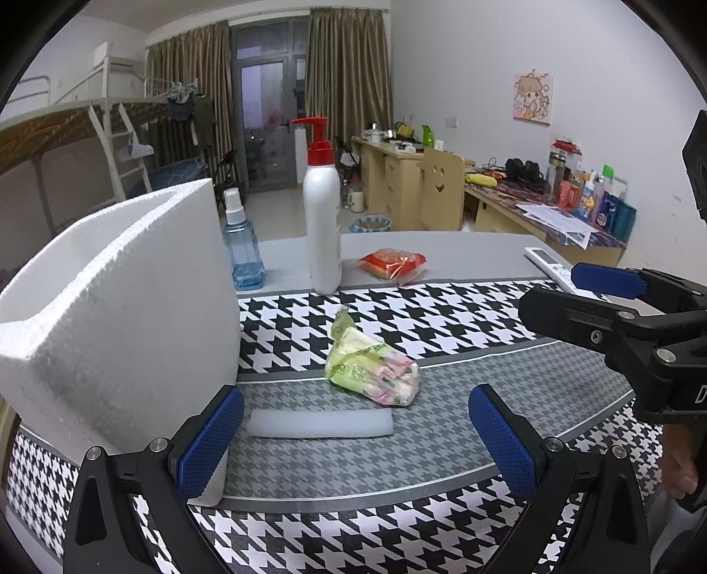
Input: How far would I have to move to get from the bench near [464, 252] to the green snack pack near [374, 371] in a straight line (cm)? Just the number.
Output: 29.9
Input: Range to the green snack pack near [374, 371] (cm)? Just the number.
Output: 20.1
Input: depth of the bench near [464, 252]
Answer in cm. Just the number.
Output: 41.1
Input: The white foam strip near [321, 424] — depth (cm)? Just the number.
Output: 18.3
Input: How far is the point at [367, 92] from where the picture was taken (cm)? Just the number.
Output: 265.3
